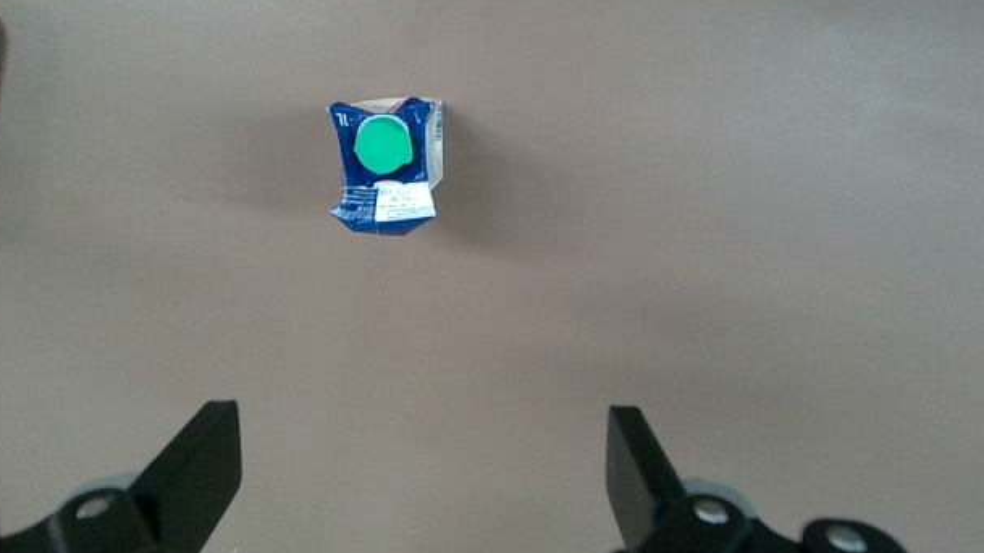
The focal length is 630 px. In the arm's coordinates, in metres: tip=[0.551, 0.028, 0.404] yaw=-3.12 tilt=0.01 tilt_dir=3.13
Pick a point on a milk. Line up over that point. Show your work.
Milk: pixel (385, 165)
Going straight down, the gripper lands at: (450, 207)
Offset right in the picture ≈ -0.034 m
Offset up in the picture ≈ 0.053 m
Picture right, in the arm's axes = (cos(yaw), sin(yaw)) = (cos(-3.12), sin(-3.12)) = (-1.000, -0.022)
Picture up, in the arm's axes = (-sin(yaw), cos(yaw)) = (0.022, -1.000)
Move = offset right × picture right + offset up × picture up = -0.034 × (-1.000, -0.022) + 0.053 × (0.022, -1.000) = (0.035, -0.052) m
Goal = tip + move = (0.551, 0.028) + (0.035, -0.052) = (0.586, -0.024) m
Distance to move = √(0.035² + (-0.052)²) = 0.063 m
Lined up to begin with (within 0.02 m)? 0.063 ≥ 0.02, so no
